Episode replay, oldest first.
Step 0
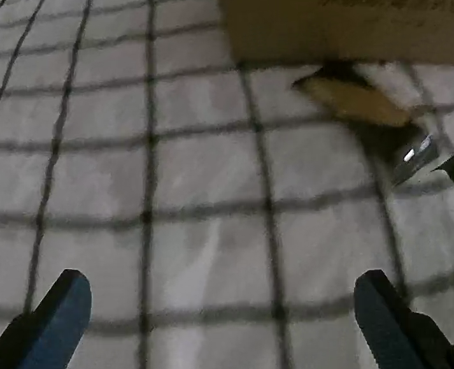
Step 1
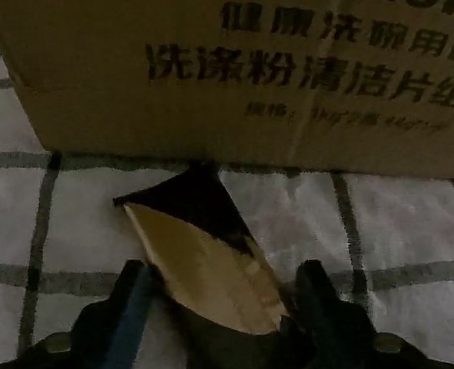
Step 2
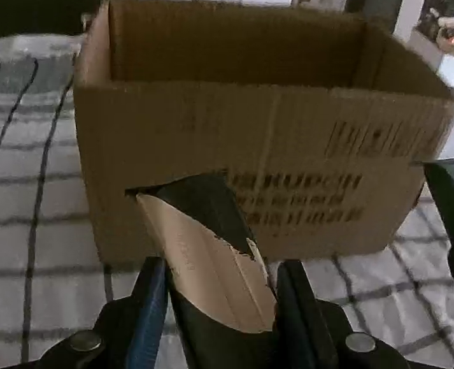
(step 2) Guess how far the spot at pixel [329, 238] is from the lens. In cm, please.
27.9cm
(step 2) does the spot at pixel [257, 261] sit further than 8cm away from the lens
Yes
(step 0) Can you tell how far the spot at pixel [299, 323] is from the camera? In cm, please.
15.6cm
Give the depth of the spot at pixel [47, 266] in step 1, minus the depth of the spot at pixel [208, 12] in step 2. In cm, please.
-16.2cm
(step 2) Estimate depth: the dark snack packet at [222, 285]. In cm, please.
11.5cm
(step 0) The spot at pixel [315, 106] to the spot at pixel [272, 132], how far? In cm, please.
3.3cm
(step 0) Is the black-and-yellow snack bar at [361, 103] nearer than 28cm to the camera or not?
Yes
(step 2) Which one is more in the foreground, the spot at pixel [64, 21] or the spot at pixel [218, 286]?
The spot at pixel [218, 286]
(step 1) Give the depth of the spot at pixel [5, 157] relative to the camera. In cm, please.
15.1cm
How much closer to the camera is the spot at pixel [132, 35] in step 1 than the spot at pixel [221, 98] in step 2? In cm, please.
8.6cm
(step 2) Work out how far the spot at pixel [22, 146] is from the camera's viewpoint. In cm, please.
35.8cm
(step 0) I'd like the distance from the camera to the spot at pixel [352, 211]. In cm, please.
18.4cm
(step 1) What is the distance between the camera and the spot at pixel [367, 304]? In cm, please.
12.3cm
